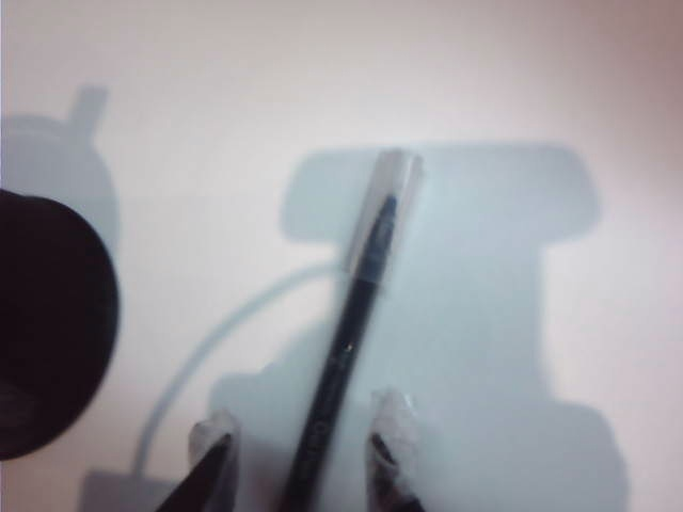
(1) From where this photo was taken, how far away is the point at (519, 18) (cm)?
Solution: 13.7 cm
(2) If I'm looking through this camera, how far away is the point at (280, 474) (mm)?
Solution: 132 mm
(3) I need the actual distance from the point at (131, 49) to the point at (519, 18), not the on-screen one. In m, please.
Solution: 0.125 m
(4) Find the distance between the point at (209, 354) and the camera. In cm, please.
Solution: 14.3 cm
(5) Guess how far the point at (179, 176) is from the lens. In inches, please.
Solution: 6.1 in
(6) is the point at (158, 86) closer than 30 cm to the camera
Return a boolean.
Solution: true
